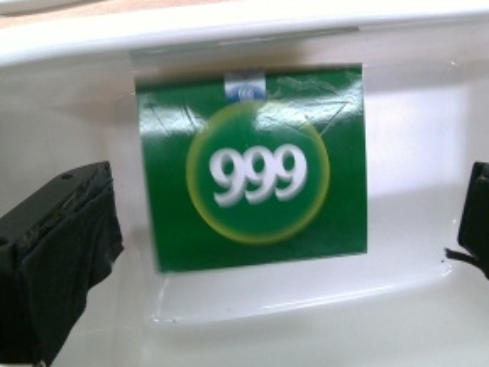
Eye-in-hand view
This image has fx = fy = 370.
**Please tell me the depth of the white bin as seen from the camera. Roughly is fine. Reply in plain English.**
The white bin sits about 0.25m away.

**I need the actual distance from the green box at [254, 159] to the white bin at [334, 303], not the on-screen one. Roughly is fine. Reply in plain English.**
Just about 0.16m.

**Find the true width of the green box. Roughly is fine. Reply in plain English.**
0.08m wide.

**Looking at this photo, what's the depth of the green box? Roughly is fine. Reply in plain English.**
I'd estimate 0.13m.

